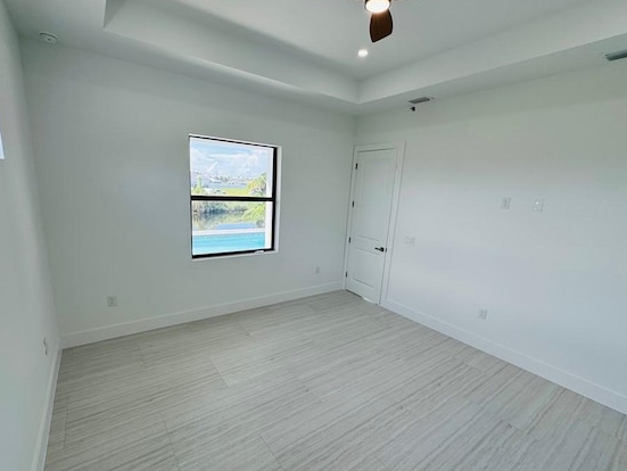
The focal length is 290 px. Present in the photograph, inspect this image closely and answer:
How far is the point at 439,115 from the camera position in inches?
136

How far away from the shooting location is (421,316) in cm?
369

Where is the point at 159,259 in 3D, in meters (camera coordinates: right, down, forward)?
(-1.63, 0.27, 2.98)

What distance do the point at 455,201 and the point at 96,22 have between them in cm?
351

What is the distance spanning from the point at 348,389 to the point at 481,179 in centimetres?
245

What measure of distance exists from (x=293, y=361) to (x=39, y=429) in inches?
70.6

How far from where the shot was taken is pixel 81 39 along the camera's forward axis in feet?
7.21

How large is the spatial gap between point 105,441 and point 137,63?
2.99 meters

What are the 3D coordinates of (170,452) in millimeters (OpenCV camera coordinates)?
(-868, 1311, 1646)

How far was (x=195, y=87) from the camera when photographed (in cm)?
294

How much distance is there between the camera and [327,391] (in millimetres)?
2299

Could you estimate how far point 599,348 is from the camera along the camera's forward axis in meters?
2.51

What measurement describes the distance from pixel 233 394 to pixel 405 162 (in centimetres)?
321

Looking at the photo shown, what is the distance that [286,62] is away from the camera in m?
2.96

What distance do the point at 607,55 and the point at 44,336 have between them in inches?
177

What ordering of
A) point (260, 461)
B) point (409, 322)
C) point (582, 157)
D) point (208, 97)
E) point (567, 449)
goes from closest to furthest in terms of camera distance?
point (260, 461)
point (567, 449)
point (582, 157)
point (208, 97)
point (409, 322)

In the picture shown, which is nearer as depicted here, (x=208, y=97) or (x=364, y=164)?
(x=208, y=97)

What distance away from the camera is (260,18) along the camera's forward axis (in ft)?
7.73

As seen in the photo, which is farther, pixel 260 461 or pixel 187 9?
pixel 187 9

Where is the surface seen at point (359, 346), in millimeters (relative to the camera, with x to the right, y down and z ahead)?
(460, 1159, 3022)

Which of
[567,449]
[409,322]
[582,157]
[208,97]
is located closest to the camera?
[567,449]

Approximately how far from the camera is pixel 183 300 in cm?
320

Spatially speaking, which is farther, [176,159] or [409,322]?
[409,322]
